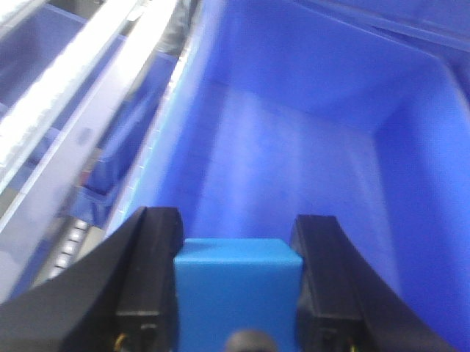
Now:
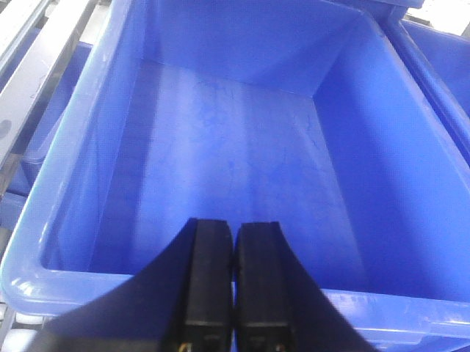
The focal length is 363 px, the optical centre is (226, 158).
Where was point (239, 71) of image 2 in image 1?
[301, 101]
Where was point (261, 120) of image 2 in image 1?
[316, 152]
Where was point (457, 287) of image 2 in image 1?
out of view
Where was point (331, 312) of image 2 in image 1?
on the gripper
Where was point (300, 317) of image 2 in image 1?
on the gripper
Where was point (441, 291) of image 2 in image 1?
out of view
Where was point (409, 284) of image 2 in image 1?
out of view
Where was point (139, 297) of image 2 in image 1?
on the gripper
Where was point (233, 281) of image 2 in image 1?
on the gripper
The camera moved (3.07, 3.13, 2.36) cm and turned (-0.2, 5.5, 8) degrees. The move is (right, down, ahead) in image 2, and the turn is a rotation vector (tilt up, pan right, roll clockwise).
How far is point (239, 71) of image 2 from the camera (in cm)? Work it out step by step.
Match in image 1: (301, 101)
Lens distortion: small
Corrected for the turn = (301, 101) rotated by (0.2, -5.5, -8) degrees = (257, 93)
Disparity in y = 93 - 71 = 22 px
Pixels from centre = 93 - 158 = -65 px
Depth = (focal length * move down - pixels from centre * move ahead) / disparity = (363 * 3.13 - (-65) * 2.36) / 22 = (1136.19 - (-153.4)) / 22 = 1289.59 / 22 = 58.6 cm
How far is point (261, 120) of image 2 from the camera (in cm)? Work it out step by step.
Match in image 1: (316, 152)
Lens distortion: small
Corrected for the turn = (316, 152) rotated by (0.2, -5.5, -8) degrees = (278, 141)
Disparity in y = 141 - 120 = 21 px
Pixels from centre = 141 - 158 = -17 px
Depth = (focal length * move down - pixels from centre * move ahead) / disparity = (363 * 3.13 - (-17) * 2.36) / 21 = (1136.19 - (-40.12)) / 21 = 1176.31 / 21 = 56.0 cm
